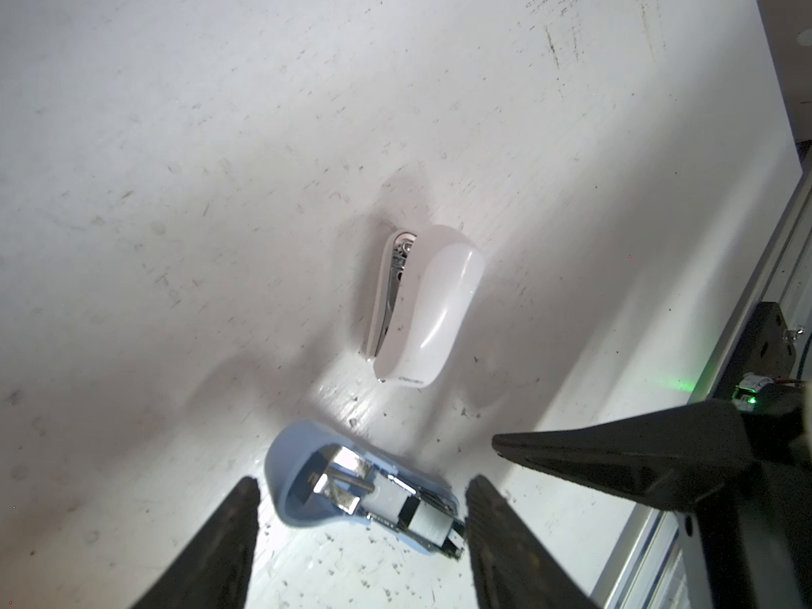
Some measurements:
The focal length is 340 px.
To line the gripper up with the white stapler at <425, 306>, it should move two centimetres right and three centimetres up.
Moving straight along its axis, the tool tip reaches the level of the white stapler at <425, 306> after four centimetres.
